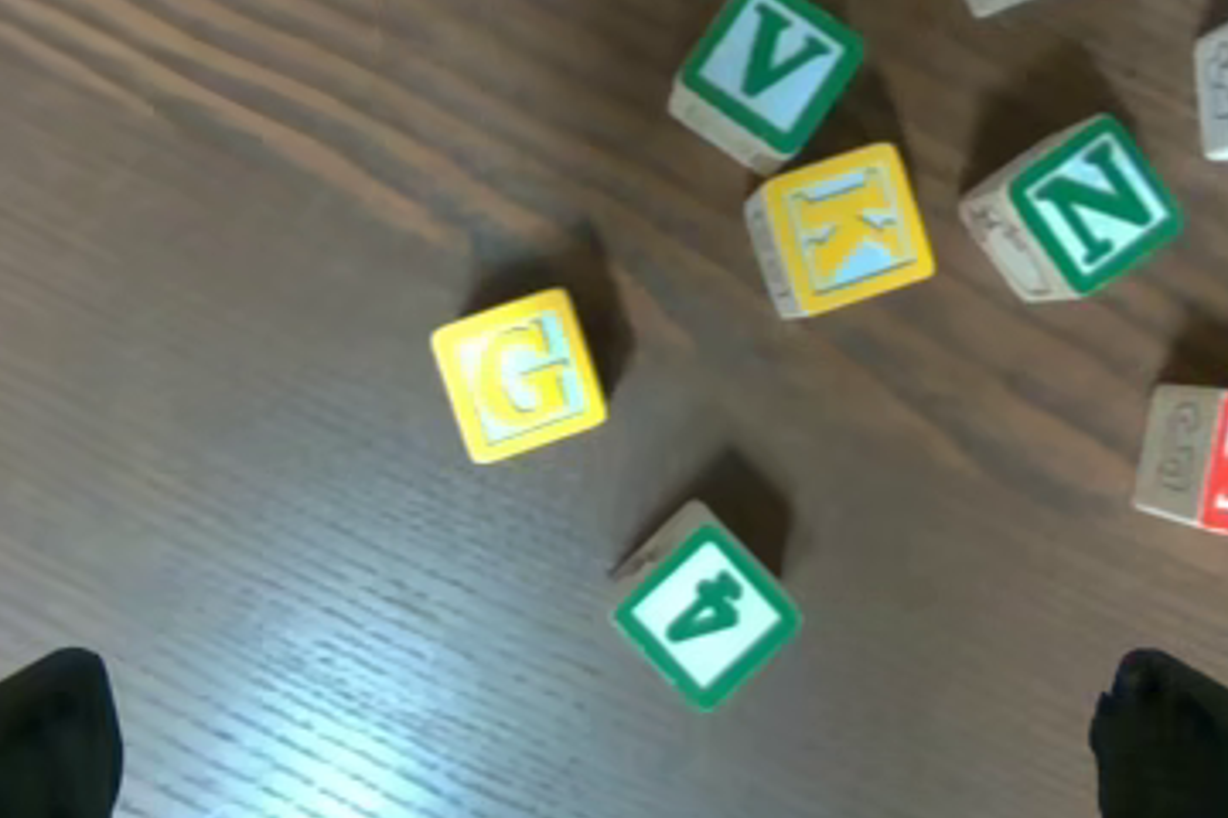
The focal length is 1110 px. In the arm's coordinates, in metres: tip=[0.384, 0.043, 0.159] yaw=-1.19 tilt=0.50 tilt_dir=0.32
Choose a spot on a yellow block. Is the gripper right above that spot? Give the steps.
Yellow block: pixel (516, 373)
Spot straight below the gripper: (569, 498)
Offset right in the picture ≈ -0.011 m
Offset up in the picture ≈ 0.029 m
Picture right, in the arm's axes = (cos(yaw), sin(yaw)) = (cos(-1.19), sin(-1.19)) = (0.372, -0.928)
Picture up, in the arm's axes = (-sin(yaw), cos(yaw)) = (0.928, 0.372)
Move = offset right × picture right + offset up × picture up = -0.011 × (0.372, -0.928) + 0.029 × (0.928, 0.372) = (0.023, 0.021) m
Goal = tip + move = (0.384, 0.043) + (0.023, 0.021) = (0.407, 0.064) m
Length of the move = √(0.023² + 0.021²) = 0.031 m
Lined up (within 0.02 m)? 0.031 ≥ 0.02, so no
